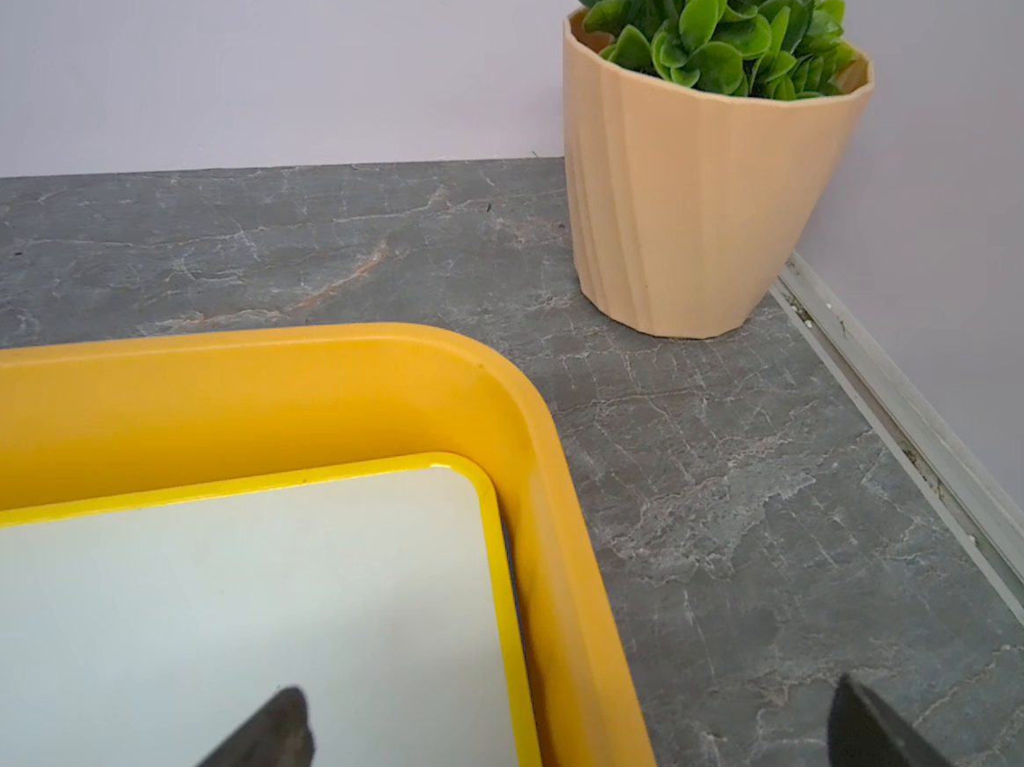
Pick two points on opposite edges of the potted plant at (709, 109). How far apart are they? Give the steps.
Actual size: about 12.3 cm
Edges: (564, 109), (863, 109)
Size in the image = 863 - 564 = 299 px
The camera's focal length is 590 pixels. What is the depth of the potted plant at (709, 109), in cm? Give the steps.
Depth = focal length * actual size / size in the image = 590 * 12.3 / 299 = 24.3 cm
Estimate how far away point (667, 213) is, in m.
0.258
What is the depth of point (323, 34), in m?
0.362
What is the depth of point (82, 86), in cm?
35.0
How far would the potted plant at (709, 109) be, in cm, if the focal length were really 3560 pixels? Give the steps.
Depth = focal length * actual size / size in the image = 3560 * 12.3 / 299 = 146.4 cm
